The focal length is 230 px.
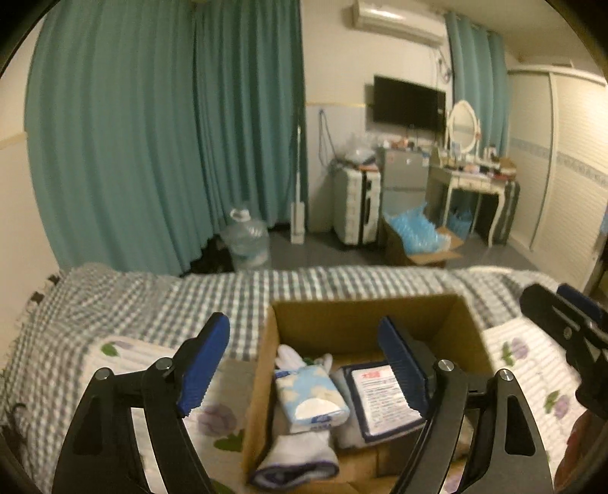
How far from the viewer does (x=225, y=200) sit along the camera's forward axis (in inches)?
78.80

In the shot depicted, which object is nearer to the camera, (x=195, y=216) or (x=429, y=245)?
(x=429, y=245)

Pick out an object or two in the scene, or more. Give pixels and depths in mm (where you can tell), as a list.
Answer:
- light blue flowered tissue pack [310,397]: 172 mm
- white suitcase [355,205]: 1636 mm
- grey checked blanket [152,300]: 375 mm
- brown cardboard box [361,315]: 239 mm
- water jug [249,243]
- white-and-navy tissue pack [384,399]: 172 mm

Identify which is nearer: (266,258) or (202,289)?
(202,289)

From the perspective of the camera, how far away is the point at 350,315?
0.787 feet

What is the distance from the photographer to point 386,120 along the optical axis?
1.63 meters

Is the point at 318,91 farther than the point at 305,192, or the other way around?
the point at 305,192

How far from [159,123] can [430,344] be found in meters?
1.61

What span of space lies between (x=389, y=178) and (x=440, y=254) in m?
0.65

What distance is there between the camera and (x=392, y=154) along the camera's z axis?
1.48m

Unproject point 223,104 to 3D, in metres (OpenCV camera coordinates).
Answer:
(-0.652, -1.258, 1.582)

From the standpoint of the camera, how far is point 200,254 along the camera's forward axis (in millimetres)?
1735

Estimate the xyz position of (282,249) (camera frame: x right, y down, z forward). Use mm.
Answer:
(-155, -52, 1908)

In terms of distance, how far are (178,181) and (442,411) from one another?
5.631ft

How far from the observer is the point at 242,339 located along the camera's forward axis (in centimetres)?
31.9

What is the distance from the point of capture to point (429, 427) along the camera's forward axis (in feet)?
0.15

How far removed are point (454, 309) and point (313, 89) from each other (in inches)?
76.51

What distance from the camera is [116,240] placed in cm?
81.7
